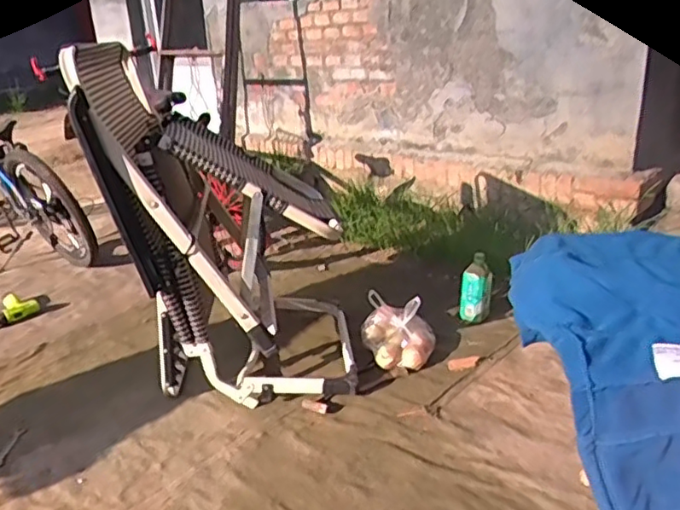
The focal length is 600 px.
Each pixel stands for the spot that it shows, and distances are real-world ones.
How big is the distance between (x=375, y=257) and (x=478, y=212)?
1.705 feet

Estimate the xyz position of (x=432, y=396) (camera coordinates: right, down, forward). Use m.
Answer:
(0.231, 0.351, 1.499)

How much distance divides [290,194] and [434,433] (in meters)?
0.754

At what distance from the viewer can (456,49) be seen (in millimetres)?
2425

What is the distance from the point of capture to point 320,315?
1838 mm

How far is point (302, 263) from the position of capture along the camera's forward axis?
2345 millimetres

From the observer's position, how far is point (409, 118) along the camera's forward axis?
2702mm

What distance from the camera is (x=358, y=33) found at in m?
2.699

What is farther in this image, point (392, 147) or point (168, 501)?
point (392, 147)

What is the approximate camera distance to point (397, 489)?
1222 mm

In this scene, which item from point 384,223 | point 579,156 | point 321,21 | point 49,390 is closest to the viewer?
point 49,390

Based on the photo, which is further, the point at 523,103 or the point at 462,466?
the point at 523,103

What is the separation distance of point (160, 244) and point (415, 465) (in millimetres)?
728

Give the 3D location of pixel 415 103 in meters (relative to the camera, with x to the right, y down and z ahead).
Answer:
(0.334, -0.667, 2.655)

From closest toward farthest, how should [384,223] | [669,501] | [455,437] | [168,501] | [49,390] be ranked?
[669,501]
[168,501]
[455,437]
[49,390]
[384,223]

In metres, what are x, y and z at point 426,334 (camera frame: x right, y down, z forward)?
(0.243, 0.225, 1.700)

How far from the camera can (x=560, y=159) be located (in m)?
2.181

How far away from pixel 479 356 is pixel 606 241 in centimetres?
73.1

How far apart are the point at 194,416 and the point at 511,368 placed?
2.670 feet

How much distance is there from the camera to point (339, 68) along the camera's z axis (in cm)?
283.0

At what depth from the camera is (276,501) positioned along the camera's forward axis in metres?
1.226

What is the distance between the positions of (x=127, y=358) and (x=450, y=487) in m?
1.029

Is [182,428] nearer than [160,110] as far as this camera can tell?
Yes
